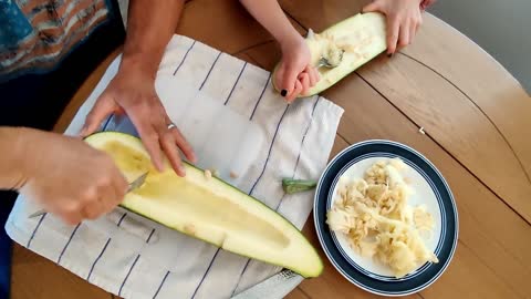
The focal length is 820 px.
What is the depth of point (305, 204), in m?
1.356
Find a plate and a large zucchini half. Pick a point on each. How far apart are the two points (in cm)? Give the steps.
Plate: pixel (422, 195), depth ~ 137.4 cm
Large zucchini half: pixel (209, 209), depth ~ 129.9 cm
Difference in the image plane ~ 35.0 cm
Depth difference = 137.4 - 129.9 = 7.5 cm
Distance = sqrt(difference in the image plane**2 + depth difference**2) = sqrt(35.0**2 + 7.5**2) = 35.8 cm
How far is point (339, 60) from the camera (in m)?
1.444
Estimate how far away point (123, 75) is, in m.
1.378
